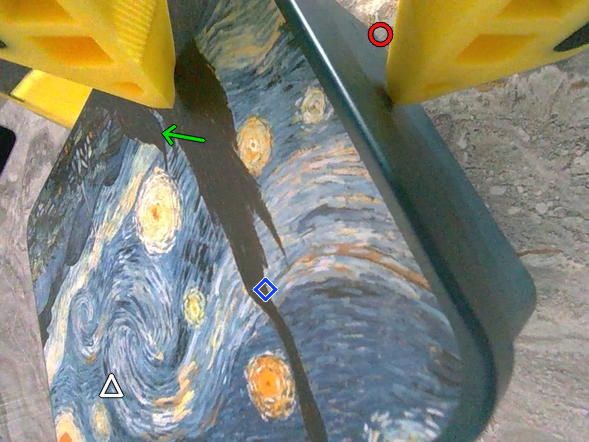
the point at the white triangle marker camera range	112 millimetres
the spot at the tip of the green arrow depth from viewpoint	98 millimetres
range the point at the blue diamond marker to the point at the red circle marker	114 millimetres
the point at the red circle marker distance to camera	137 millimetres
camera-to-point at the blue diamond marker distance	70 millimetres
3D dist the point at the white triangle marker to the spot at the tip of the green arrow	80 millimetres
